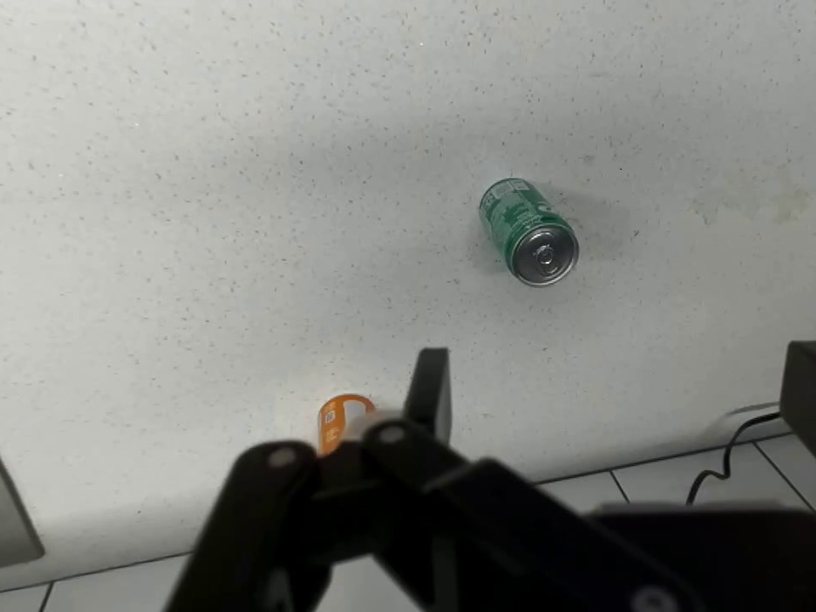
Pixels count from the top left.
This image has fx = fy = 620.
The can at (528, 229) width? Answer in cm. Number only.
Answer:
5.2
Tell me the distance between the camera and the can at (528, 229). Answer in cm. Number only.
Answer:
45.7
